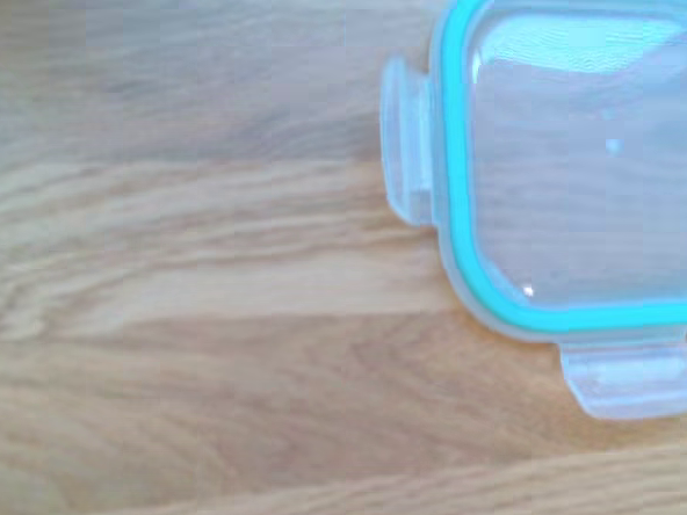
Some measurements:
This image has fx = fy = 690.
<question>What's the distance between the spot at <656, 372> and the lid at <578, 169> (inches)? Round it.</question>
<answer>Approximately 3 in.</answer>
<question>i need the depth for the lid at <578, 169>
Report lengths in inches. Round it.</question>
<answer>I'd say 10 in.</answer>
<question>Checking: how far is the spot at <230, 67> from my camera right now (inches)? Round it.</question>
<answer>Looks like 9 in.</answer>
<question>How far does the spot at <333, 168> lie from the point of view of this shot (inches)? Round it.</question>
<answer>The spot at <333, 168> sits about 9 in away.</answer>
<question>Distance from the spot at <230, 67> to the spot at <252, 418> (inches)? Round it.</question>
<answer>Around 4 in.</answer>
